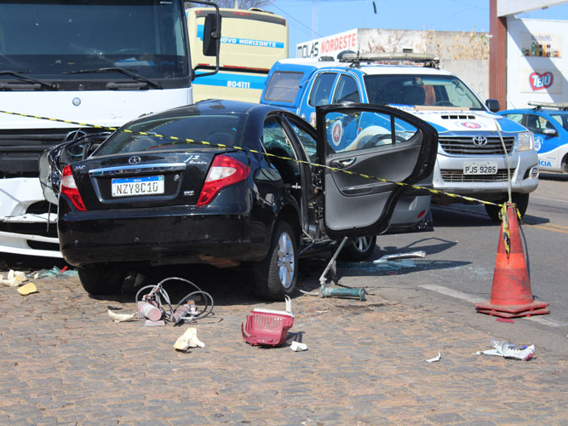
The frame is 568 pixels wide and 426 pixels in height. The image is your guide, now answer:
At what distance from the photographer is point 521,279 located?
6668 millimetres

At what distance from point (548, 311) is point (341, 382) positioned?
262 cm

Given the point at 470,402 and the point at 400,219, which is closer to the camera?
the point at 470,402

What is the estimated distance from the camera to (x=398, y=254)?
955 cm

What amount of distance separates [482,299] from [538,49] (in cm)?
3327

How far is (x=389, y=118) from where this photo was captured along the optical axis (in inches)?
314

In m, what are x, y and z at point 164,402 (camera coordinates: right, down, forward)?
(-0.66, 1.05, 4.49)

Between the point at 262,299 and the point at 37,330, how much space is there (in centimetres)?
197

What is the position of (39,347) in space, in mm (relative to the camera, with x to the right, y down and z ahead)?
(-1709, 938, 5647)

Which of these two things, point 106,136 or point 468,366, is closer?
point 468,366

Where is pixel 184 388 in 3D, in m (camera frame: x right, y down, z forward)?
(-0.58, 1.03, 4.72)

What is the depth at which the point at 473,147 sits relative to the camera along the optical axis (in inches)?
466

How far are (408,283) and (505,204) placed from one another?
1505mm

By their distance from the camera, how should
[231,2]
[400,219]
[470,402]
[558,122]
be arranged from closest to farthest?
[470,402], [400,219], [558,122], [231,2]

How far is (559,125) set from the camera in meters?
21.1

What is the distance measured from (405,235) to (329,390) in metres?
6.98

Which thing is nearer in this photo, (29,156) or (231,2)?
(29,156)

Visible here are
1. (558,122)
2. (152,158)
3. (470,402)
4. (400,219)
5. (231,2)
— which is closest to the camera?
(470,402)

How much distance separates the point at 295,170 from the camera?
25.1 feet

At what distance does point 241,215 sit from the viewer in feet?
21.4

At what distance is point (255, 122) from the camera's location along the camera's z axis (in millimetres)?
7236

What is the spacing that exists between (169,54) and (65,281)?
2760 mm

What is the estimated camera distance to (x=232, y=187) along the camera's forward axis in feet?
21.5
